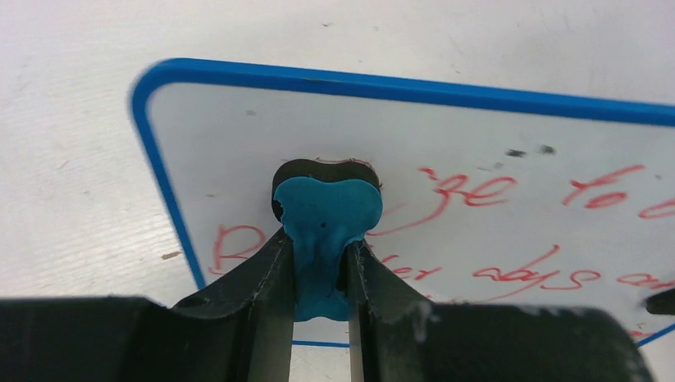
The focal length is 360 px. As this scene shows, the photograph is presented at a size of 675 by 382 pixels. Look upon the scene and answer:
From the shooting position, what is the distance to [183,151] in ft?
0.404

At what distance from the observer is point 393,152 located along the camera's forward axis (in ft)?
0.412

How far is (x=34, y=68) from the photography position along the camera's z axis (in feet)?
0.785

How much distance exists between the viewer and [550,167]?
12.9cm

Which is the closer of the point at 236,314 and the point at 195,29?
the point at 236,314

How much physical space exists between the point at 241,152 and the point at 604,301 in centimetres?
21.5

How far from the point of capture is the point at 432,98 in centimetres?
11.0

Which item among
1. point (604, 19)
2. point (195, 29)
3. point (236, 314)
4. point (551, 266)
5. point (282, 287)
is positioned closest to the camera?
point (236, 314)

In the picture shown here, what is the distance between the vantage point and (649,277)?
7.21 inches

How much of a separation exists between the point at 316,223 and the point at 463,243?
0.250 ft

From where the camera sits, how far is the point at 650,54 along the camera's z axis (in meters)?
0.462

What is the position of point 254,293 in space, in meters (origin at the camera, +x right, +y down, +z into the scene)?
(-0.019, 0.023, 0.081)

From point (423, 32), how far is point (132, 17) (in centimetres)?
25.4

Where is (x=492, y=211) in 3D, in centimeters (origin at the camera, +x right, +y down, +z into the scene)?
(6.4, 0.8, 14.6)

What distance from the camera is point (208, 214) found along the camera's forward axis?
0.148m

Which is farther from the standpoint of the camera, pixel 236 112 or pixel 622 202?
pixel 622 202

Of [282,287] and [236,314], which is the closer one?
[236,314]

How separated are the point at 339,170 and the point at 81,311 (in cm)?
9.7

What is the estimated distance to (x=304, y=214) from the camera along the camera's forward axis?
12.4 cm

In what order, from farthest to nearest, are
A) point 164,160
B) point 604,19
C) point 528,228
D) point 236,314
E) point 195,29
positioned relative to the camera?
point 604,19
point 195,29
point 528,228
point 164,160
point 236,314

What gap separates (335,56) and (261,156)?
0.709ft

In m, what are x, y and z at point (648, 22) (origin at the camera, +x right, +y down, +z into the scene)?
(0.410, -0.222, 0.470)

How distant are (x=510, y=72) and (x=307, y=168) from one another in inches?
13.37
